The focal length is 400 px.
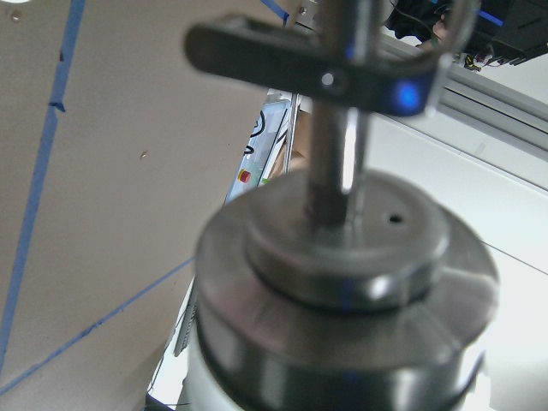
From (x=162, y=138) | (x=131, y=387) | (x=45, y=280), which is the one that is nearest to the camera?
(x=45, y=280)

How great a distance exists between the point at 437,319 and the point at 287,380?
0.042 m

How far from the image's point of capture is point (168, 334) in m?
0.764

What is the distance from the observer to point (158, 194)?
0.440 meters

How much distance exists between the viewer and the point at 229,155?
1.934ft

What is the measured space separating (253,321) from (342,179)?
0.045 meters

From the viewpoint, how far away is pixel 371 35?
0.093m

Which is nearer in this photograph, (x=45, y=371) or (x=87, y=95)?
(x=87, y=95)

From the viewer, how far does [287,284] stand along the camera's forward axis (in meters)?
0.107

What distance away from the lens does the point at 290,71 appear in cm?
9.6

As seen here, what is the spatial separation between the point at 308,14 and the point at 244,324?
53.1 cm

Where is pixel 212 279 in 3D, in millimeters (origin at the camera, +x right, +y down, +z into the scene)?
(-18, 21, 113)

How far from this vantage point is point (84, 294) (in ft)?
1.304

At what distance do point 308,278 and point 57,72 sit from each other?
0.217 metres

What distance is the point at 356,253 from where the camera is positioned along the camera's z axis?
0.107m

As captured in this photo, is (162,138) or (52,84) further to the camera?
(162,138)

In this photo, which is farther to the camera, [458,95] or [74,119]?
[458,95]

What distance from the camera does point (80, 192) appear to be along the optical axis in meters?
0.312

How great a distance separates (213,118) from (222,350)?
1.310 ft

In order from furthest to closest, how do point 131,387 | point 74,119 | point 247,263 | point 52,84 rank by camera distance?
1. point 131,387
2. point 74,119
3. point 52,84
4. point 247,263

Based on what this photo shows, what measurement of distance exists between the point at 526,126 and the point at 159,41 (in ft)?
1.520

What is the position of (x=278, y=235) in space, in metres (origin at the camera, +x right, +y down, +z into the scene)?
(0.001, 0.009, 0.112)

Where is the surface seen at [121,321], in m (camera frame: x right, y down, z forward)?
(-0.201, 0.153, 0.517)
